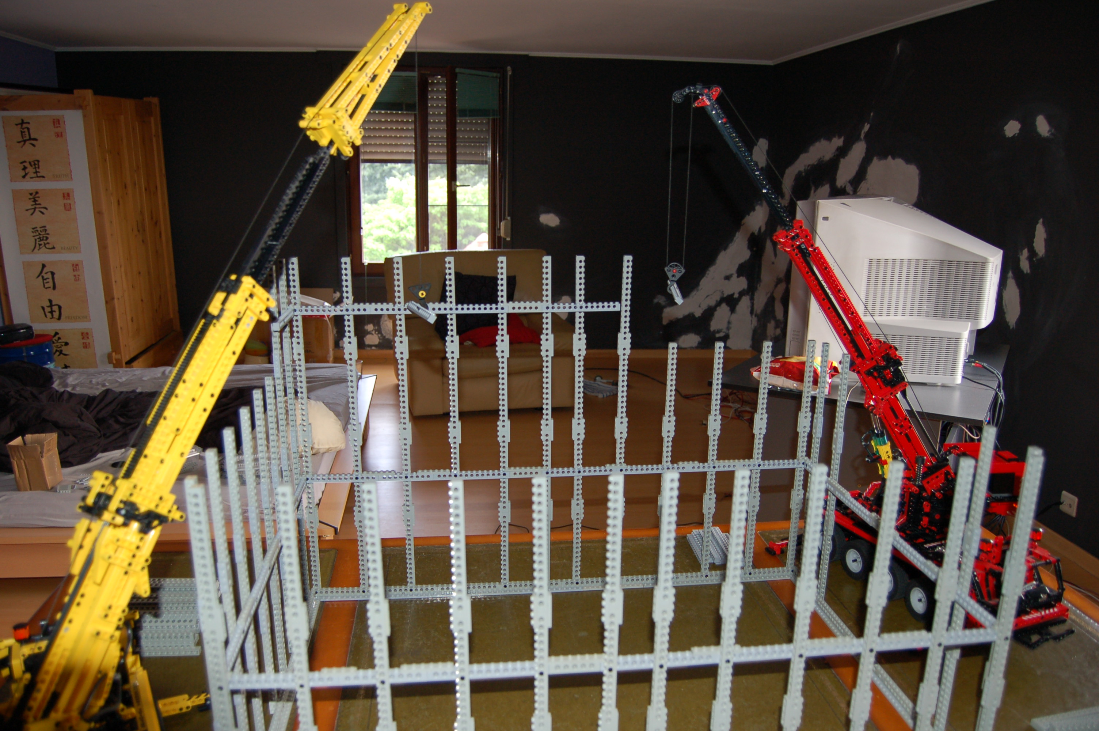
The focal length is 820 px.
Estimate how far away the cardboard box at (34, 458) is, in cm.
260.0
